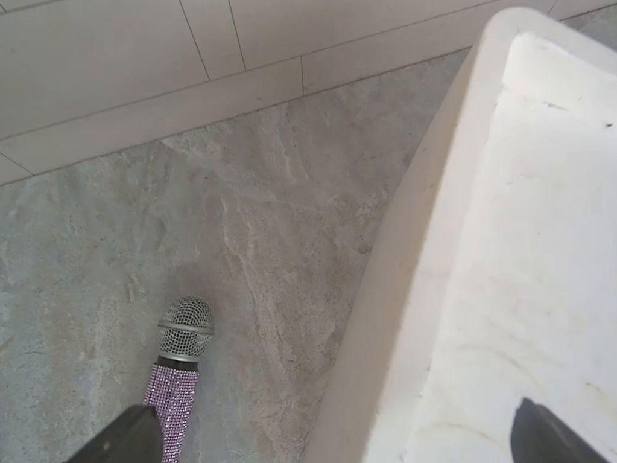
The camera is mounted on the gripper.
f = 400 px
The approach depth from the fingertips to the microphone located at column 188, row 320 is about 0.200 metres.
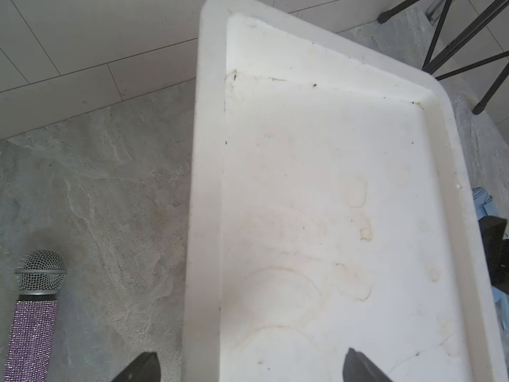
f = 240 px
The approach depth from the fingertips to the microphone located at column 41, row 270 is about 0.165 metres.
